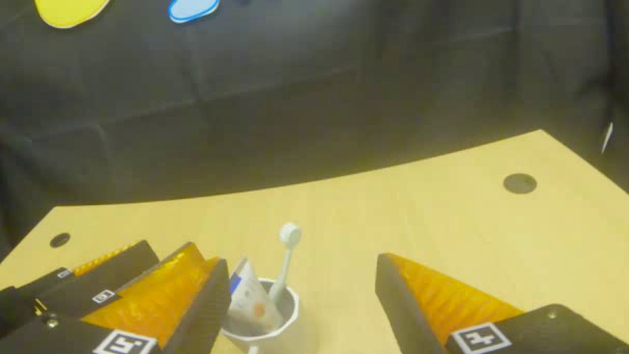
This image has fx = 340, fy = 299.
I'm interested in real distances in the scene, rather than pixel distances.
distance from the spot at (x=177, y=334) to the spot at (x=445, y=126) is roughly 0.618 meters
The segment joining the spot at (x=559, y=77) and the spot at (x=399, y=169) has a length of 0.415 meters.
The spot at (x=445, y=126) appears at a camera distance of 0.606 meters.
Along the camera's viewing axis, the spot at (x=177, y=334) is 0.087 meters out.
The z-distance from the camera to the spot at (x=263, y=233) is 0.491 meters.
